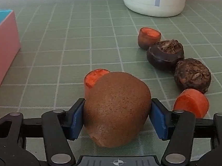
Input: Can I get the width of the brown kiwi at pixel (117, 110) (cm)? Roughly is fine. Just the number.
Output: 5
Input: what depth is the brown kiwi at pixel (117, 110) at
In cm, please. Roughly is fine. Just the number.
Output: 12
